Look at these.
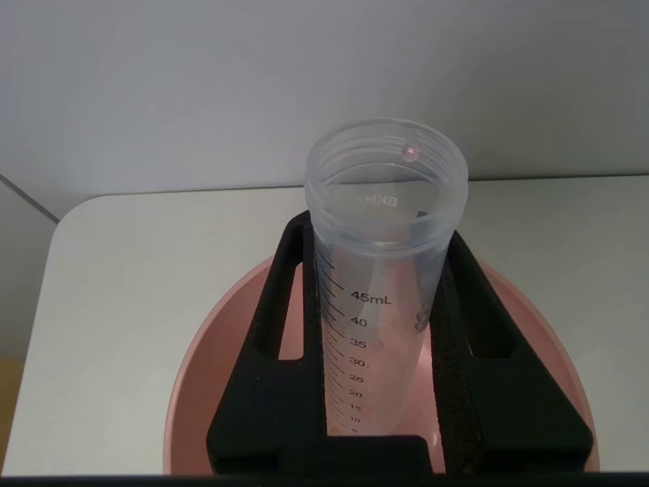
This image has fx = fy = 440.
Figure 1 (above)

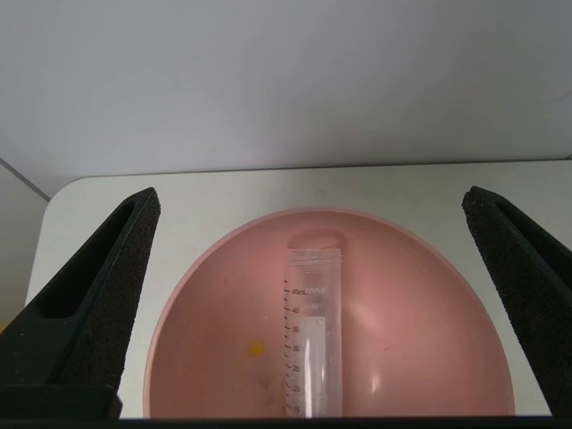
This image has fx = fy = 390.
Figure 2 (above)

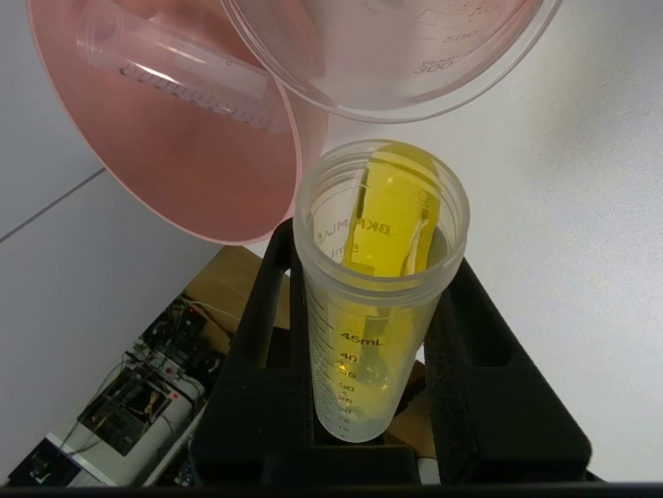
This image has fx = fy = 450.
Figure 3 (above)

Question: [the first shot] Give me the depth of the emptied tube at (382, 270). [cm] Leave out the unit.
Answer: 9.7

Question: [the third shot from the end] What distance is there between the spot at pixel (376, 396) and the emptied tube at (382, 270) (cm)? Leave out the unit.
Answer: 5.3

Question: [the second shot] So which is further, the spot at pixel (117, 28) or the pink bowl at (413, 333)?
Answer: pink bowl at (413, 333)

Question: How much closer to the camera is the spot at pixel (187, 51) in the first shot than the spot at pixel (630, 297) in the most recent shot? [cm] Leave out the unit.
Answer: 6.7

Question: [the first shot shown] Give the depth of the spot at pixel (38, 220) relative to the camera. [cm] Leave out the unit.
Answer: 29.1

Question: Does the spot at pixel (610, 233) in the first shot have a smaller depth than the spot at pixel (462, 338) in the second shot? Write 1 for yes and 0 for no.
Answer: 0

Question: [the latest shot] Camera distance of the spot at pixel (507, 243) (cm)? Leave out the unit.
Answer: 25.2

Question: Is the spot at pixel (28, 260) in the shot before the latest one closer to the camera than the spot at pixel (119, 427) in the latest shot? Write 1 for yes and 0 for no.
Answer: 1

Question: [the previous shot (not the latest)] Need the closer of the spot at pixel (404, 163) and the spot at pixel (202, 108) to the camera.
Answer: spot at pixel (202, 108)

